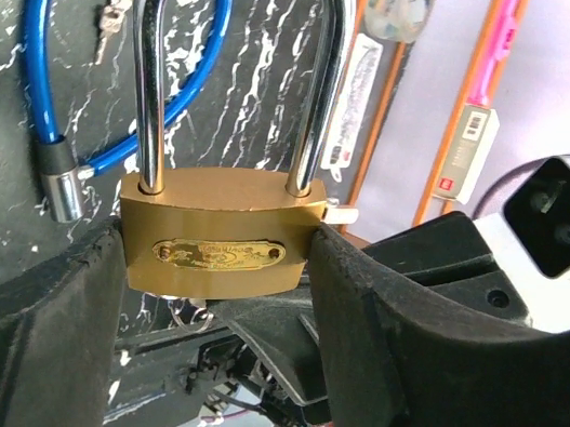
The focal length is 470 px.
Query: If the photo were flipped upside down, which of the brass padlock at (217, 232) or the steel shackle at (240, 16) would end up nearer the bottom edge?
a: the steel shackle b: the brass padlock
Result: a: the steel shackle
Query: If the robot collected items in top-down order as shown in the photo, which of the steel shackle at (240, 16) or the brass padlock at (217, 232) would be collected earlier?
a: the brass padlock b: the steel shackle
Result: b: the steel shackle
